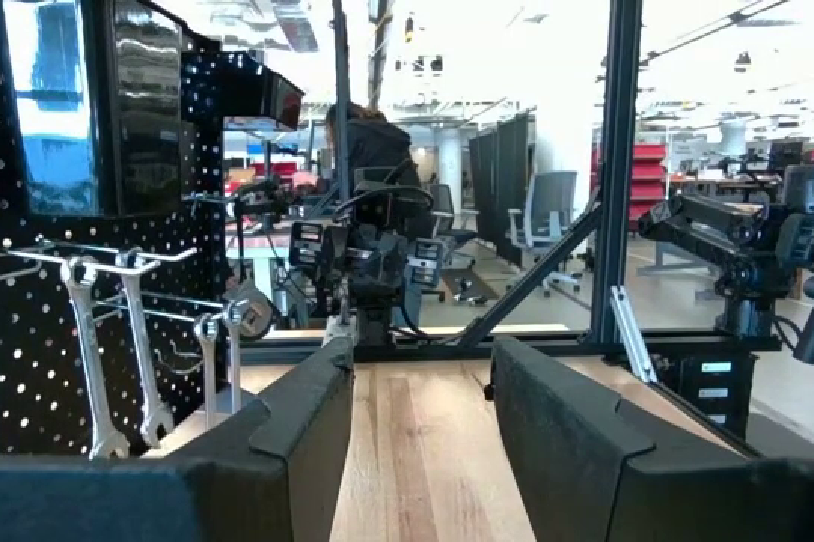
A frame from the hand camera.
how far r the fingers from the silver wrench @ x=112, y=444
=> about 29.3 cm
